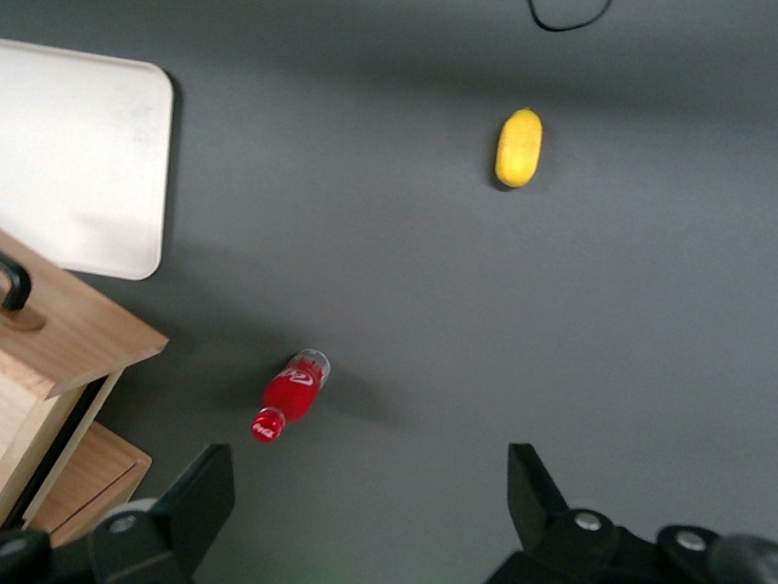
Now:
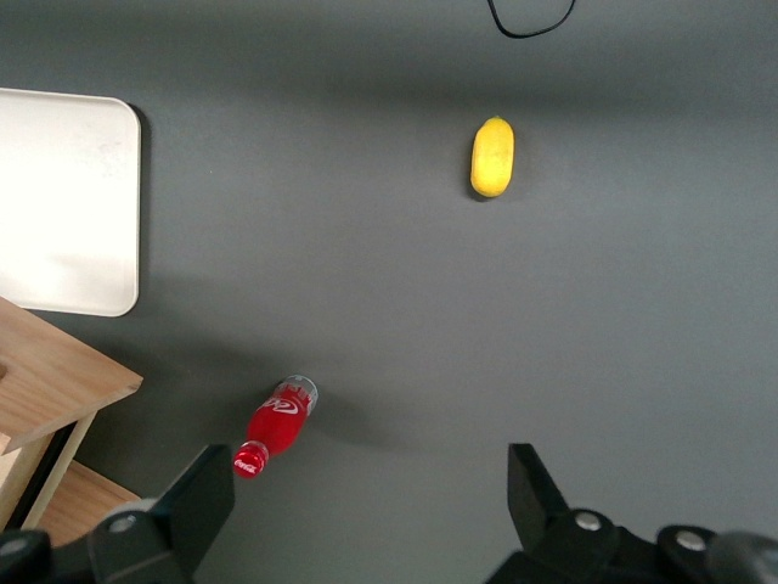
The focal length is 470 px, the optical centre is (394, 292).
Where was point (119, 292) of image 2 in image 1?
[142, 256]
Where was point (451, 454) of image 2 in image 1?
[455, 435]
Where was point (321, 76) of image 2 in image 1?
[355, 55]
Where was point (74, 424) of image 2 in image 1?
[105, 377]
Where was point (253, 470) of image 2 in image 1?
[271, 434]
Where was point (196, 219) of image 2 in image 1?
[222, 189]
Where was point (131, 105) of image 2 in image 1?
[166, 71]
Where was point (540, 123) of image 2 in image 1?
[567, 117]
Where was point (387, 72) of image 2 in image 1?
[420, 56]
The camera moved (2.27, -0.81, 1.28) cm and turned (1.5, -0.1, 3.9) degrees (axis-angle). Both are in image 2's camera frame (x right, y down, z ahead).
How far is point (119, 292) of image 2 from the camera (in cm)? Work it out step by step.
In image 1: (142, 256)
Lens distortion: small
Corrected for the turn = (142, 256) rotated by (-1.5, 0.1, -3.9) degrees = (142, 286)
Parallax in x = 142 - 119 = 23 px
Pixels from centre = 142 - 394 = -252 px
Depth = (focal length · move right - pixels from centre · move ahead) / parallax = (470 · 2.27 - (-252) · 1.28) / 23 = (1066.9 - (-322.56)) / 23 = 1389.46 / 23 = 60.4 cm
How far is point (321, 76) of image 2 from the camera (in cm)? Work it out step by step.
In image 1: (355, 55)
Lens distortion: small
Corrected for the turn = (355, 55) rotated by (-1.5, 0.1, -3.9) degrees = (341, 73)
Parallax in x = 341 - 321 = 20 px
Pixels from centre = 341 - 394 = -53 px
Depth = (focal length · move right - pixels from centre · move ahead) / parallax = (470 · 2.27 - (-53) · 1.28) / 20 = (1066.9 - (-67.84)) / 20 = 1134.74 / 20 = 56.7 cm
